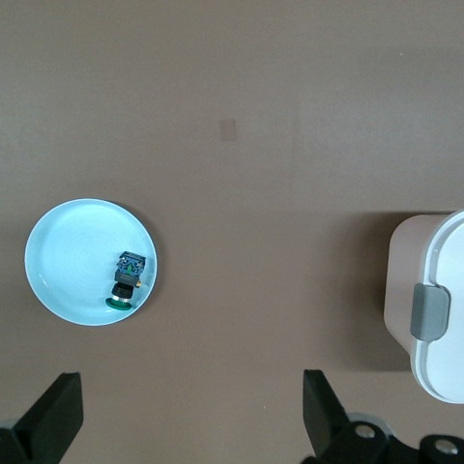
### If this photo were printed on thin paper and viewed from the printed side, on which side would the light blue plate seen at <72, 255> be: left or right?
left

### If the gripper moved left, as seen from its wrist camera, would that carry it toward the grey clip?
no

### Should a hand pushing the grey clip toward the gripper rest on its left side, camera's view?
no

